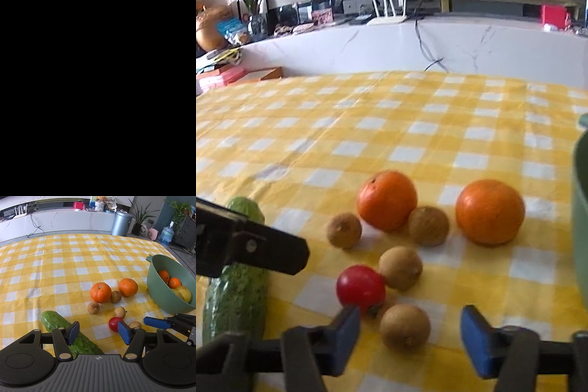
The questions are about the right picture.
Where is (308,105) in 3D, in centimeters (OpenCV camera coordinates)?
(-12.4, -13.4, 47.5)

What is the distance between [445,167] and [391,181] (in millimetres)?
90

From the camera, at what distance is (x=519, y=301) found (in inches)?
7.23

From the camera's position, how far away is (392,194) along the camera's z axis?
225 millimetres

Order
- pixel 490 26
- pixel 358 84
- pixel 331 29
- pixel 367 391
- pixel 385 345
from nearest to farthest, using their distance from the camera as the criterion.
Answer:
pixel 367 391 < pixel 385 345 < pixel 358 84 < pixel 490 26 < pixel 331 29

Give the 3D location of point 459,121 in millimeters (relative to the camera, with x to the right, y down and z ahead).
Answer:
(76, -86, 375)

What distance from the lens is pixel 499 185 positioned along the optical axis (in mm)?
214

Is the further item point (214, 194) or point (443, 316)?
point (214, 194)

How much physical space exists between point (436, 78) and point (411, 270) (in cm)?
39.1

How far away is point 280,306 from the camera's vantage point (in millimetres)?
202

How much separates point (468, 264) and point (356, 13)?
6.656 ft

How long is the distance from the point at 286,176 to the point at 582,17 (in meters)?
1.844

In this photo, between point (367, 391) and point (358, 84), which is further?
point (358, 84)

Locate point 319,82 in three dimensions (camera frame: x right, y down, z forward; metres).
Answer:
(-0.128, -0.200, 0.558)

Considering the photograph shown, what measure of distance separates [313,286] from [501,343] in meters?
0.152

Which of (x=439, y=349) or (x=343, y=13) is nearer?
(x=439, y=349)

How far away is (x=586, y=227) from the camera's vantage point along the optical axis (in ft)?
0.417

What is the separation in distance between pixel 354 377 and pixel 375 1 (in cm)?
202.1

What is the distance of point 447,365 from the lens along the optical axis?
15.9 cm

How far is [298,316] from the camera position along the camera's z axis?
0.194 meters

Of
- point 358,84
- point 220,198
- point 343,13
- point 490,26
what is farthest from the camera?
point 343,13

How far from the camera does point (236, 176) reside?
13.39 inches

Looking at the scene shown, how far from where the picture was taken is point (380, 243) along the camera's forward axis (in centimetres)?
23.7
